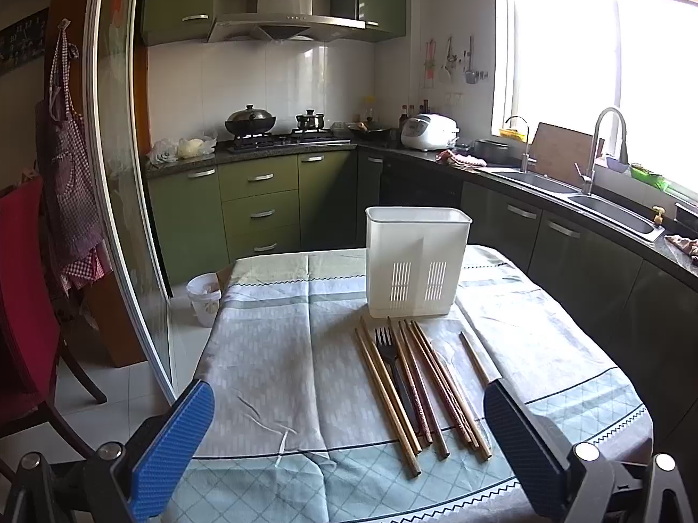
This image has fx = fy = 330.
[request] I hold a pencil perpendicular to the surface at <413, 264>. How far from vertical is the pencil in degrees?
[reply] 88 deg
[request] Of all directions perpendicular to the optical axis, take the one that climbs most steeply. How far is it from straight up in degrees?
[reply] 27 deg
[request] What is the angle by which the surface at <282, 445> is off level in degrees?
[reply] 0 deg
